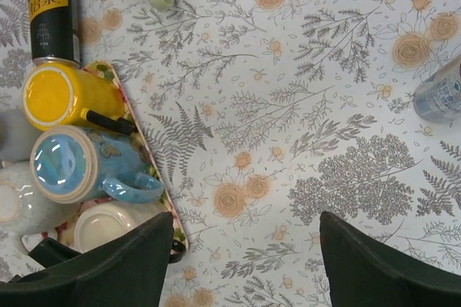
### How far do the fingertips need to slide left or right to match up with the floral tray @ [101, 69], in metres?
left by 0.205 metres

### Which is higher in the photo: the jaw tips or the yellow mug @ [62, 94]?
the yellow mug @ [62, 94]

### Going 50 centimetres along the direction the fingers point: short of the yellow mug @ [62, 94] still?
nope

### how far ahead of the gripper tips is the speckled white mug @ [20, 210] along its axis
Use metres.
0.133 metres

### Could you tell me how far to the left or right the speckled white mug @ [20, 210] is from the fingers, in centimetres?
left by 27.6 centimetres

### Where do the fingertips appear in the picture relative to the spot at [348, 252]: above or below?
above

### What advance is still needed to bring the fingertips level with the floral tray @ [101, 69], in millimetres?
317 millimetres

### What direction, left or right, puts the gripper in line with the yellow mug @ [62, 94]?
left

